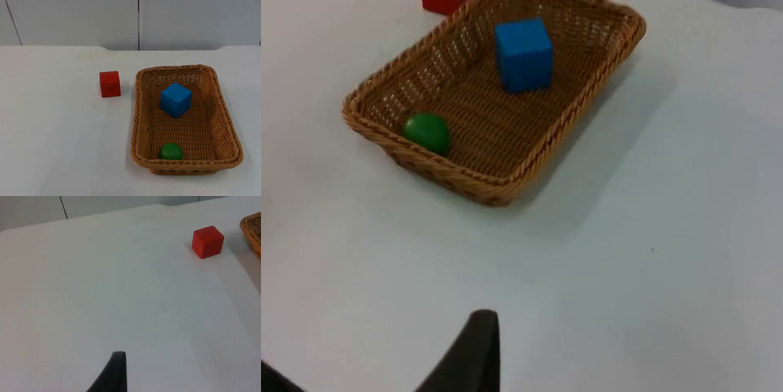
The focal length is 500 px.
> i need the depth for the blue cube near (x=523, y=54)
(Unit: cm) Roughly is fine. Digits only.
50
> The surface at (x=356, y=12) and the surface at (x=444, y=204): which of them is farther from the lens?
surface at (x=356, y=12)
> The surface at (x=501, y=148) — depth? (Unit: cm) Roughly is fine. Digits only.
49
> Tell me how far into the scene the surface at (x=469, y=180) sits, measured from the camera. (Unit: cm) Roughly is fine. Digits only.
40
> How much further from the camera does the surface at (x=585, y=121) appear to be than the surface at (x=624, y=253)? (Unit: cm) Roughly is fine. Digits only.
9
> Check whether the distance from the camera to the surface at (x=544, y=256) exceeds 20 cm. Answer yes or no.
Yes
> I want to know how far the surface at (x=544, y=256) is from the blue cube near (x=523, y=54). (Unit: cm) Roughly is fine. Digits only.
21
